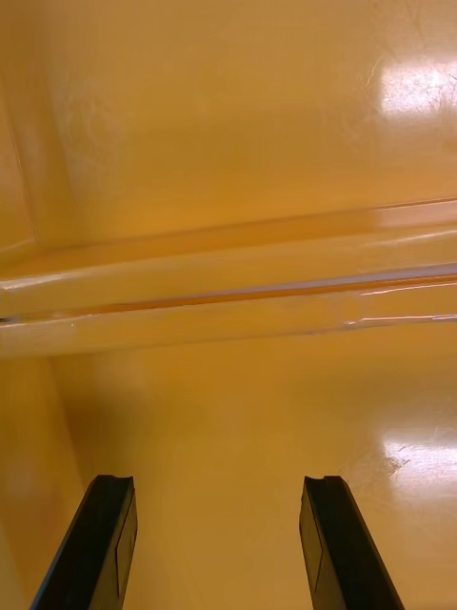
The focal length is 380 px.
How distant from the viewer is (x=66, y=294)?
139 mm

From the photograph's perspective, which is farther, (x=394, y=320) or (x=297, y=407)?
(x=297, y=407)

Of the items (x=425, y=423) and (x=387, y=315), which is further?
(x=425, y=423)

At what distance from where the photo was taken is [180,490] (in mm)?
237

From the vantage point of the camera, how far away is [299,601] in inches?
10.15

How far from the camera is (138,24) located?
0.564ft

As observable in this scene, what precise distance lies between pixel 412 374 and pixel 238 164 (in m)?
0.151

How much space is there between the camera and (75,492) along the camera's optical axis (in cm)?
23.2

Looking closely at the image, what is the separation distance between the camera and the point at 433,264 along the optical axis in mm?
134

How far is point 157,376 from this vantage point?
0.714ft

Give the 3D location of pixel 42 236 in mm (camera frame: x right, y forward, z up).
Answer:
(-94, 197, 36)

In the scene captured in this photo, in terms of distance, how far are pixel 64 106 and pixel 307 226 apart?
0.131 meters

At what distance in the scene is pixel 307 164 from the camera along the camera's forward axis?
7.31 inches

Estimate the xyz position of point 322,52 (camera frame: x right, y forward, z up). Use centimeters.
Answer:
(4.7, 17.3, 11.7)

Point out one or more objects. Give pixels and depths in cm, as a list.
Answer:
- ridge (229,286): 13.8 cm

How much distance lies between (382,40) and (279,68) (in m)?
0.048

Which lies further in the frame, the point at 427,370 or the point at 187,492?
the point at 187,492

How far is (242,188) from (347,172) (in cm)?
5.3
